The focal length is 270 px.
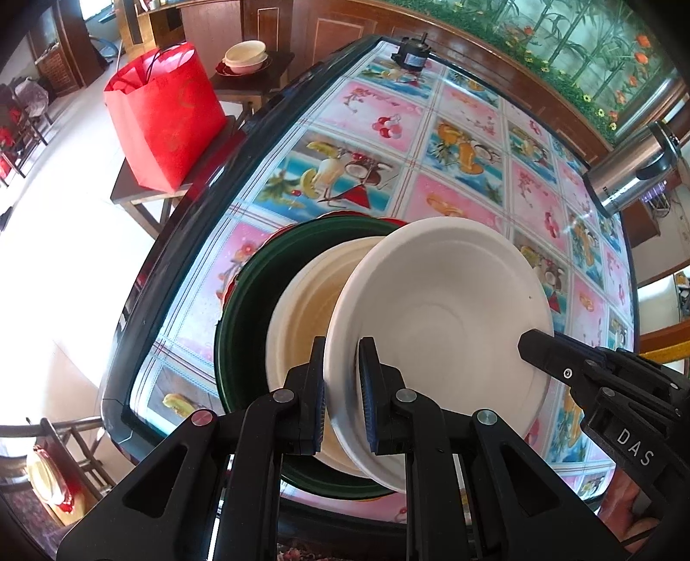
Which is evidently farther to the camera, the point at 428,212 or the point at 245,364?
the point at 428,212

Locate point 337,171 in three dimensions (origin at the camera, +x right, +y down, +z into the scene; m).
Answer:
(-0.005, -0.119, 0.268)

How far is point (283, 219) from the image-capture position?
0.241m

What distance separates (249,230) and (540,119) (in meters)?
0.702

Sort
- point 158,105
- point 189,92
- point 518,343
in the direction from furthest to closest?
point 189,92, point 158,105, point 518,343

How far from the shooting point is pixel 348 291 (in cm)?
10.2

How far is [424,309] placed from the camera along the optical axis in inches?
5.64

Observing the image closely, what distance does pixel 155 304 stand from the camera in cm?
19.5

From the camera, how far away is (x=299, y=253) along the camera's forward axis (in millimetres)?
152

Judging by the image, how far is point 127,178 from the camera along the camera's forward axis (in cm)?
50.6

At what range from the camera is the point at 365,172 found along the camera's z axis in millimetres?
273

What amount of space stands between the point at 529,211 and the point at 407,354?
0.322 meters

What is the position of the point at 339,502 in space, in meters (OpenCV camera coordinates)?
(-0.002, 0.186, 0.169)

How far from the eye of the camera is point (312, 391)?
8.2 centimetres

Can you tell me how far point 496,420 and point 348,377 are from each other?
0.056 m

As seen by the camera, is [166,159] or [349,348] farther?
[166,159]

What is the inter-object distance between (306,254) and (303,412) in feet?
0.322

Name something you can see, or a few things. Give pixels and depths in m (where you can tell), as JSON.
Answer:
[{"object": "white bowl", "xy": [436, 327], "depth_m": 0.145}, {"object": "steel flask", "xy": [629, 172]}, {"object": "cream bowl", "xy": [301, 311], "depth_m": 0.132}, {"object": "green plate", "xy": [255, 276], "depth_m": 0.140}]
